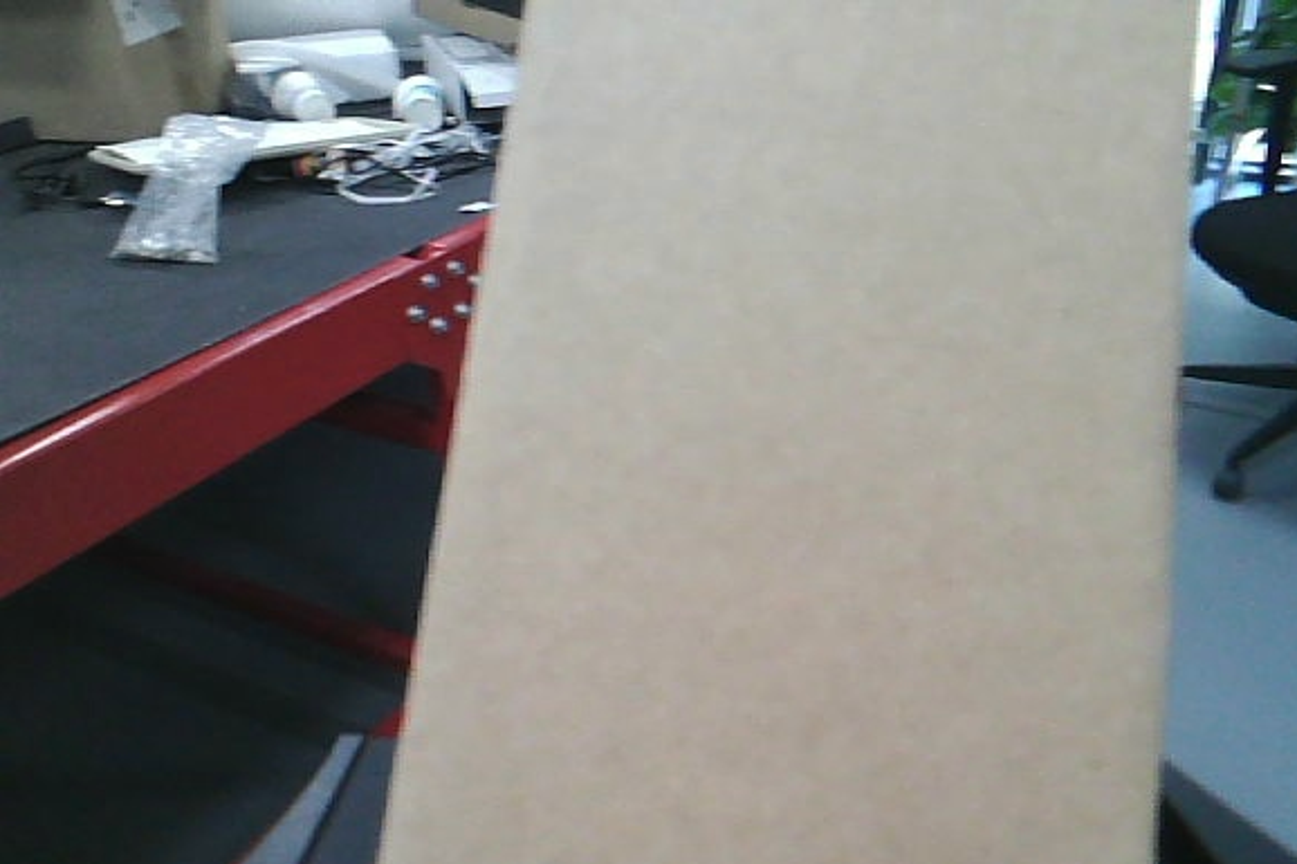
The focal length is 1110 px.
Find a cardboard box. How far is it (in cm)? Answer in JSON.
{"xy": [806, 539], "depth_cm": 7.9}
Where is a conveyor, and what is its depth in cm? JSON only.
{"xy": [135, 337], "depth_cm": 94.3}
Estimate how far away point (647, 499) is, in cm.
7.9
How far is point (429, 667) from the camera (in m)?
0.076
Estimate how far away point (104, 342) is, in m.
0.937
